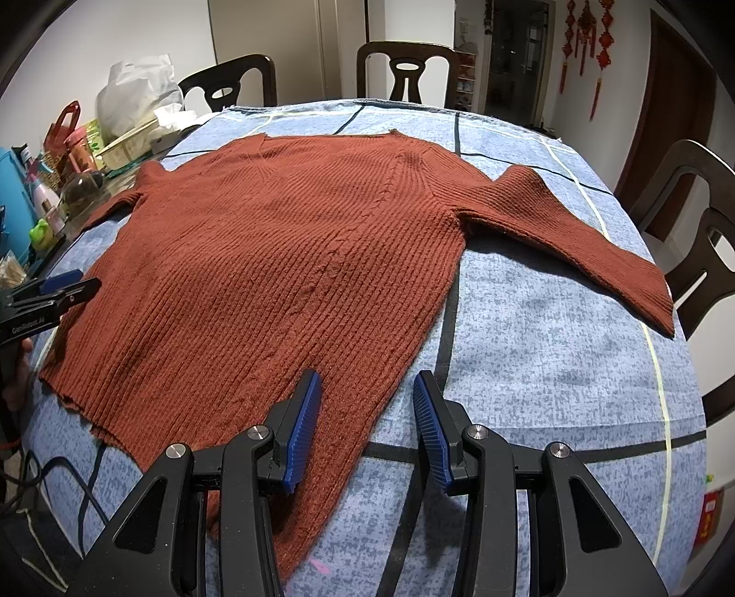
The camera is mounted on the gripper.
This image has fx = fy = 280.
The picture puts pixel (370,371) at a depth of 0.123 meters.
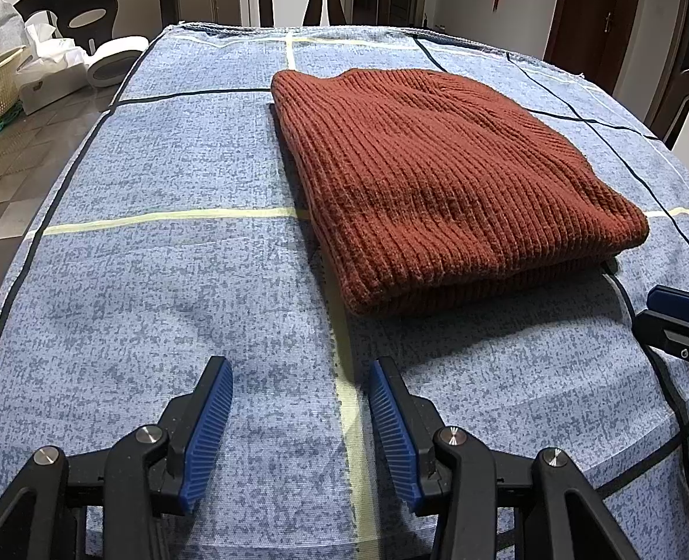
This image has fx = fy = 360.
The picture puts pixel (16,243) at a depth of 0.158 meters.
